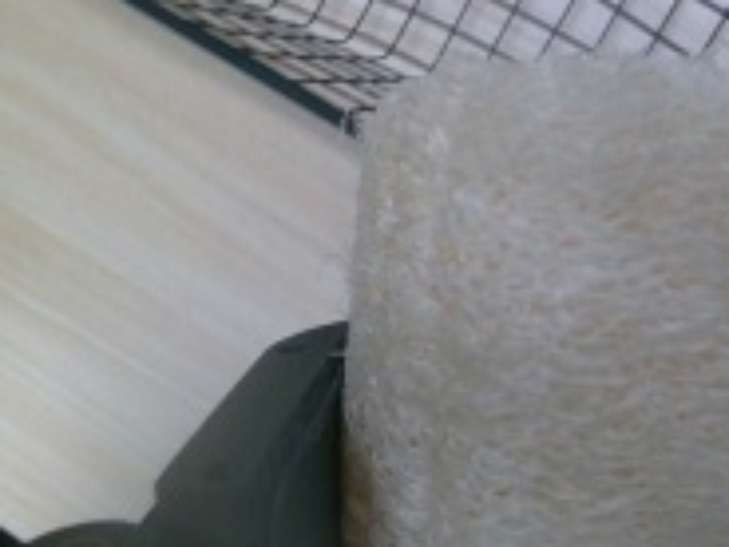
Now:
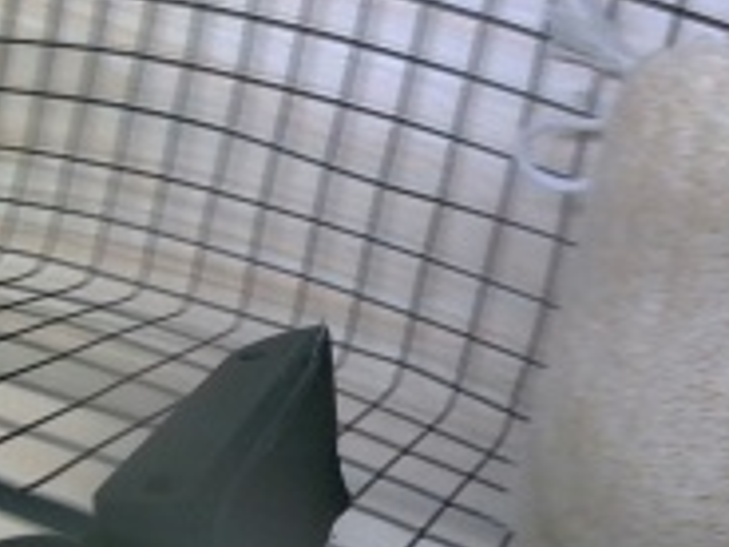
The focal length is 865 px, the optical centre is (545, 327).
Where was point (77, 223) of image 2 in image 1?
[423, 28]
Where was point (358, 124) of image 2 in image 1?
[692, 9]
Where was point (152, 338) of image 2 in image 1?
hidden
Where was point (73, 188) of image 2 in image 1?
out of view
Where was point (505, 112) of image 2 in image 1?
out of view
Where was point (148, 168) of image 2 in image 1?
out of view
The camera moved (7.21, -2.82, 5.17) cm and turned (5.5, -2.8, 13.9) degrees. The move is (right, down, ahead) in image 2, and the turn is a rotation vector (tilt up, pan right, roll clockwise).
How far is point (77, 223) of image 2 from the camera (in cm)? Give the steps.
Same point in image 1: (423, 28)
Lens distortion: small
With the camera's turn undone = (423, 28) rotated by (-5.5, 2.8, -13.9) degrees = (412, 151)
Shift in x = 412 - 77 = 335 px
Pixels from centre = 412 - 545 = -133 px
Depth = (focal length * move right - pixels from centre * move ahead) / shift = (865 * 7.21 - (-133) * 5.17) / 335 = (6236.65 - (-687.61)) / 335 = 6924.26 / 335 = 20.7 cm
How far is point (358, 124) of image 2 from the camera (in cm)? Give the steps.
Same point in image 1: (692, 9)
Lens distortion: small
With the camera's turn undone = (692, 9) rotated by (-5.5, 2.8, -13.9) degrees = (661, 68)
Shift in x = 661 - 358 = 303 px
Pixels from centre = 661 - 545 = 116 px
Depth = (focal length * move right - pixels from centre * move ahead) / shift = (865 * 7.21 - 116 * 5.17) / 303 = (6236.65 - 599.72) / 303 = 5636.93 / 303 = 18.6 cm
